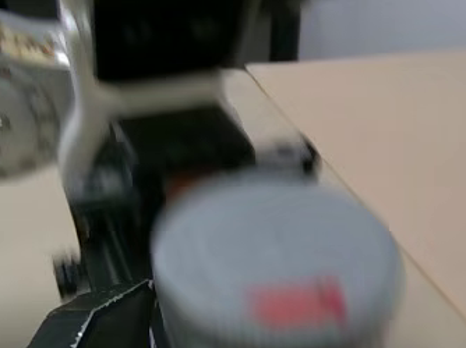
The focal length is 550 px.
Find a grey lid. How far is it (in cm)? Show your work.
Pixel: (279, 263)
Edge pixels: (152, 262), (401, 262)
Apparent span = 401 - 152 = 249 px
True span ≈ 4.6 cm
Depth = focal length × true span / apparent span = 550 × 4.6 / 249 = 10.2 cm
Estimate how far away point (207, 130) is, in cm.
16.2
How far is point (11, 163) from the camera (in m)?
0.205
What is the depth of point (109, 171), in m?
0.161
